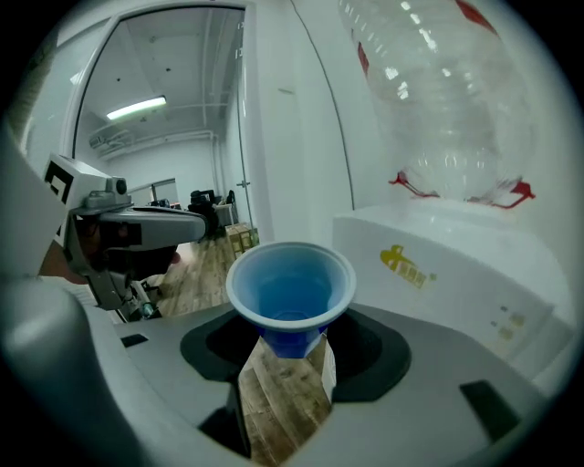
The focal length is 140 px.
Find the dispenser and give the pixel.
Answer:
(455, 265)

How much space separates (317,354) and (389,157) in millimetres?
979

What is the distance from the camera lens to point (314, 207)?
689 mm

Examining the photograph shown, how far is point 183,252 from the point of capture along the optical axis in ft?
7.655

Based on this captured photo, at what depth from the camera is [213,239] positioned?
2.932 m

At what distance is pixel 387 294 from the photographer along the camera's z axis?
128 millimetres

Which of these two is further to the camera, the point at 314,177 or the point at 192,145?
the point at 192,145

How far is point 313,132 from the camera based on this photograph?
55.1 cm

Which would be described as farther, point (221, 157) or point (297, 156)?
point (221, 157)

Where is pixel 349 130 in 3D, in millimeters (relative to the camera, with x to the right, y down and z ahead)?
(199, -360, 406)

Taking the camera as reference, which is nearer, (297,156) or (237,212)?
(297,156)

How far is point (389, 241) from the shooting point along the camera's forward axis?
0.123 metres

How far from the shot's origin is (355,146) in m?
0.409

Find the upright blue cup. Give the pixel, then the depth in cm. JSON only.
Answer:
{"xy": [290, 290], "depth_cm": 10.7}

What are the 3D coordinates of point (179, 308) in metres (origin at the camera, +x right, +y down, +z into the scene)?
(-1.102, 0.744, 1.006)

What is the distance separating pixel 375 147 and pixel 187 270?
7.778ft

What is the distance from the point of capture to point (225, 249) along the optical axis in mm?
2323

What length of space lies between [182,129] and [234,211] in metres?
2.723

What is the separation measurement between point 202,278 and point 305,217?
1.566 m
